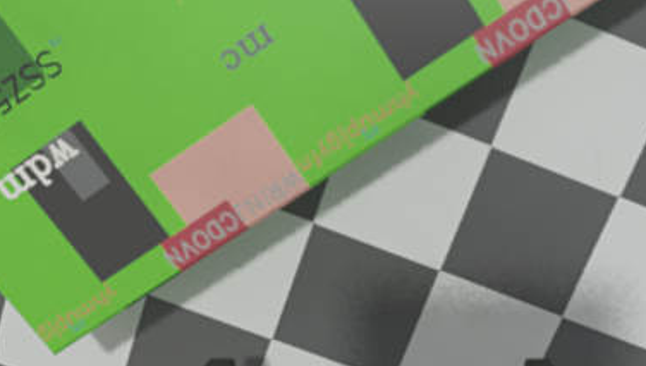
The camera is separated from the spot at [614, 354] by 18.0 cm.
Checking the spot at [347, 167] against the spot at [298, 71], the farther from the camera turns out to be the spot at [347, 167].
Along the camera's viewing axis, the spot at [557, 189] is 17.4 cm out.
